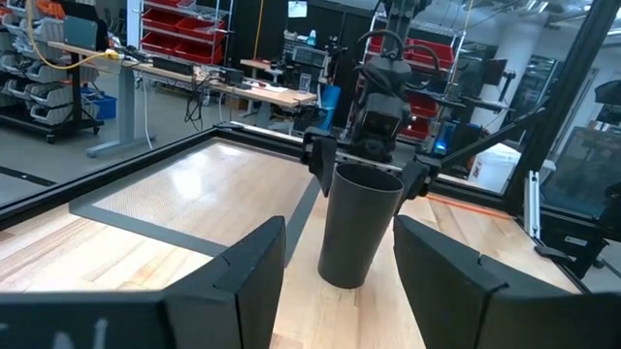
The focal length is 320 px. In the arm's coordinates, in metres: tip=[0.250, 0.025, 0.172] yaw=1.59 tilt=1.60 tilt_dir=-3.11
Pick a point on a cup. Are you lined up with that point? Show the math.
Cup: pixel (358, 228)
Spot straight below the gripper: below the image
Gap right in the image ≈ 0.059 m
Gap up in the image ≈ 0.198 m
Image right, in the arm's axes = (cos(yaw), sin(yaw)) = (cos(1.59), sin(1.59)) = (-0.019, 1.000)
Image up, in the arm's axes = (-sin(yaw), cos(yaw)) = (-1.000, -0.019)
Move = gap right * image right + gap up * image up = 0.059 * (-0.019, 1.000) + 0.198 * (-1.000, -0.019) = (-0.199, 0.055) m
Goal = tip + move = (0.250, 0.025) + (-0.199, 0.055) = (0.051, 0.080) m
Distance to move = sqrt((-0.199)^2 + 0.055^2) = 0.206 m
Lined up (within 0.02 m)? 0.206 >= 0.02, so no
